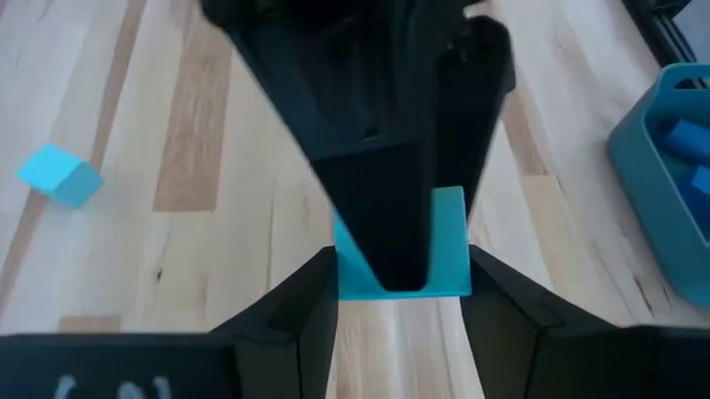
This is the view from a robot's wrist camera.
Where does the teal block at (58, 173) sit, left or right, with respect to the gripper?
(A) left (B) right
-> (A)
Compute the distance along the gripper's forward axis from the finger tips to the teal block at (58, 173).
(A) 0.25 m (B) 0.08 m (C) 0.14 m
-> (C)
